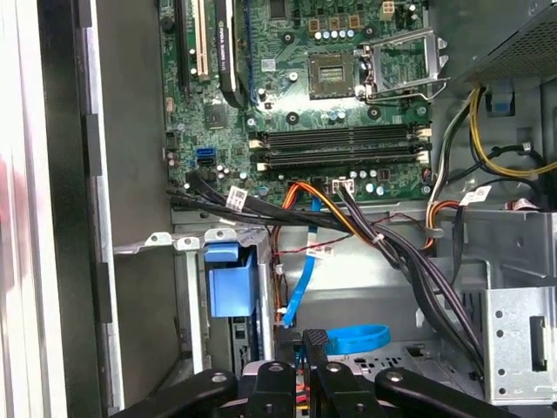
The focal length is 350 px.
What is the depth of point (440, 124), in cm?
32.1
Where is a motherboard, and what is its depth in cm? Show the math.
Position in the image: (275, 104)
Endpoints: (164, 102), (427, 102)
Span in pixels = 427 - 164 = 263 px
Physical span ≈ 24.2 cm
Depth = focal length * physical span / span in pixels = 350 * 24.2 / 263 = 32.2 cm
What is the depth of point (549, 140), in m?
0.31
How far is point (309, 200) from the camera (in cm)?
31.4
